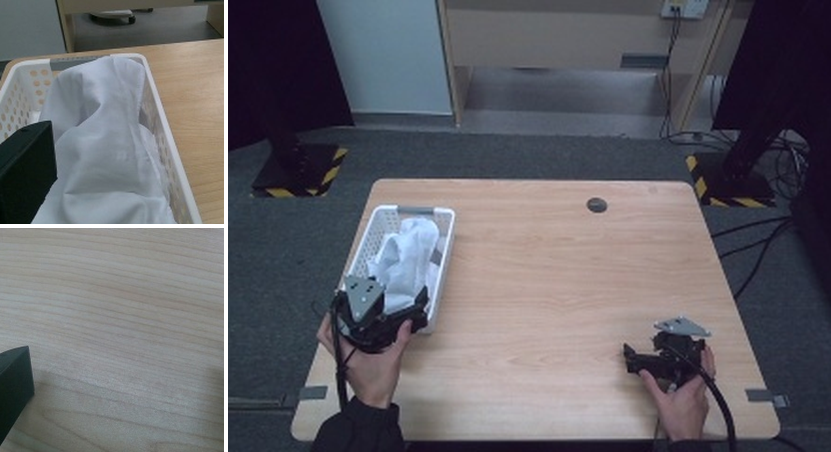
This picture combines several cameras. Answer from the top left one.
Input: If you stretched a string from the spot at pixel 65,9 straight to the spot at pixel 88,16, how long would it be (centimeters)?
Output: 86.0 centimeters.
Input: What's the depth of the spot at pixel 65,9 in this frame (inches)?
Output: 57.6 inches.
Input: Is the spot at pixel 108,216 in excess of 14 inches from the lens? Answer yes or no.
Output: No.
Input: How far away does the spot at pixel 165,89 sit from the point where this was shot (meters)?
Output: 0.401 meters.
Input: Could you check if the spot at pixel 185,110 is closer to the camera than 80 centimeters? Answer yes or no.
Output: Yes.
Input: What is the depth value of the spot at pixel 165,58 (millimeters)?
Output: 478 millimeters.
